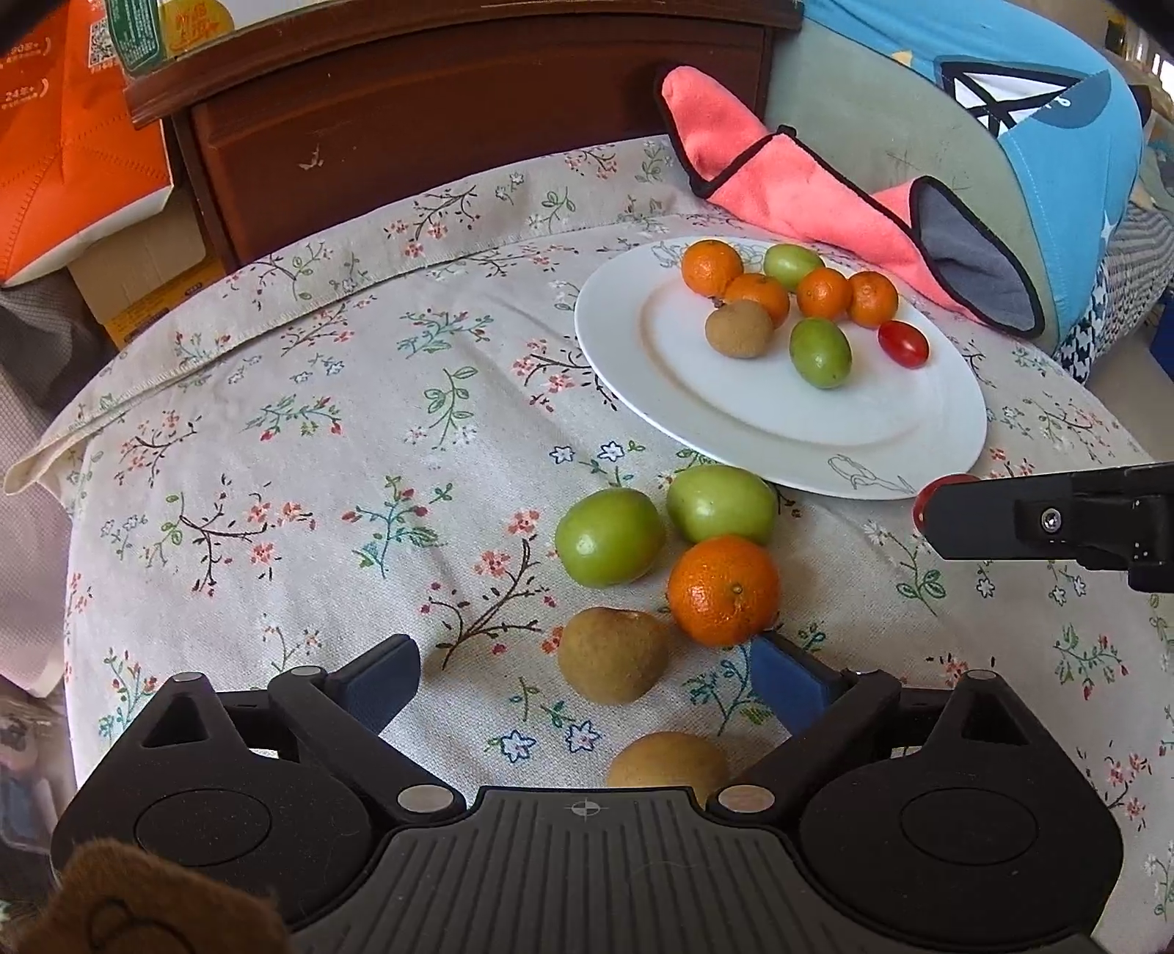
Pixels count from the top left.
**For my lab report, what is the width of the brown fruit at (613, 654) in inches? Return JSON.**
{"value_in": 1.1}

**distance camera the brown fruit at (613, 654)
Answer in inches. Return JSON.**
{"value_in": 5.3}

